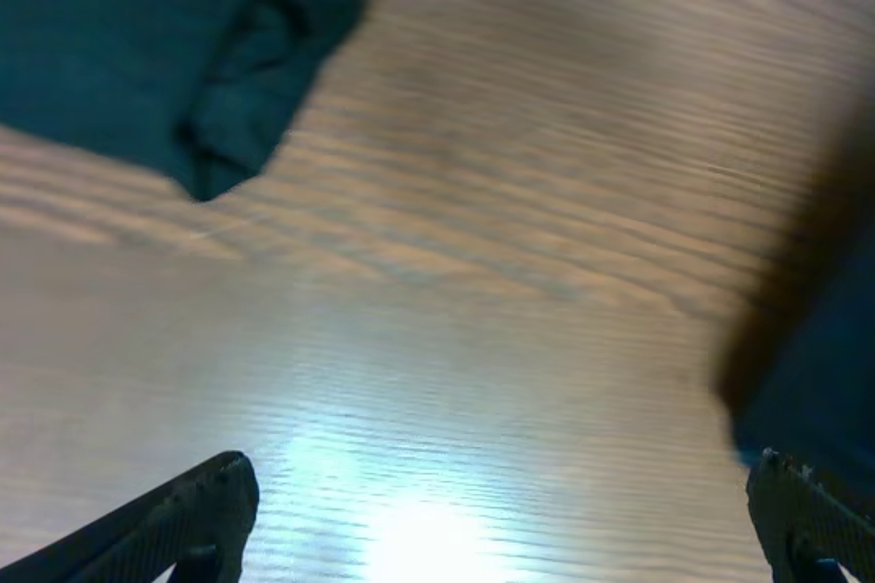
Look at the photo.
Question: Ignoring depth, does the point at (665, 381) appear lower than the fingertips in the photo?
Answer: No.

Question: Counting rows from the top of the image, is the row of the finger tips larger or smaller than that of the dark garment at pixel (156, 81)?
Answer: Larger.

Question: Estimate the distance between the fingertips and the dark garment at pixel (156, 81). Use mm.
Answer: 223 millimetres.

